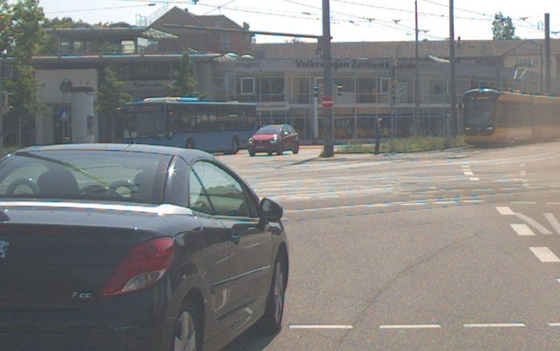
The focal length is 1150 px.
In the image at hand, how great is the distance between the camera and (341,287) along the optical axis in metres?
11.4

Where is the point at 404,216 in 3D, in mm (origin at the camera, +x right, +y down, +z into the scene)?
(2038, 645, 18804)

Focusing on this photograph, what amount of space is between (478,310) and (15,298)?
5.18m

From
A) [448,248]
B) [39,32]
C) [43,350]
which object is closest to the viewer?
[43,350]

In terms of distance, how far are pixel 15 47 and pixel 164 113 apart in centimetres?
2114

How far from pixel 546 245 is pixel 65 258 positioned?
33.6 feet

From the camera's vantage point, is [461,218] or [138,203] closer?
[138,203]

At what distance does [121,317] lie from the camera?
571 centimetres

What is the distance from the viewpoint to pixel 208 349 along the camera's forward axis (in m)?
6.99

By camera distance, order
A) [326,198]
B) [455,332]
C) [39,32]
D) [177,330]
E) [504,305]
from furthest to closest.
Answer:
[39,32] > [326,198] > [504,305] > [455,332] > [177,330]

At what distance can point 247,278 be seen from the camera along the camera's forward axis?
7.48m

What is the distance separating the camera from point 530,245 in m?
15.0

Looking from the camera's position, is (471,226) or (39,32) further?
(39,32)

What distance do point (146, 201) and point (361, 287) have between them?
5.69 metres

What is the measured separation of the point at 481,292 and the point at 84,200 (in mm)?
5974

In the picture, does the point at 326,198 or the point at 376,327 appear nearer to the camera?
the point at 376,327

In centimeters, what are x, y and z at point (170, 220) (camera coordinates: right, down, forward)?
(-58, 23, 633)

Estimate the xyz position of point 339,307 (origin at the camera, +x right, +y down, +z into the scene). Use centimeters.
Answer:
(53, 111, 1023)

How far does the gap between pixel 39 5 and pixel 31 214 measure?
251ft

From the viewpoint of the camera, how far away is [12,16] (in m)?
78.0

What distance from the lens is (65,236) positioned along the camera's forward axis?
582cm

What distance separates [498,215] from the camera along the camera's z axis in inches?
747

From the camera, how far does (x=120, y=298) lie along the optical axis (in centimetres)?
575
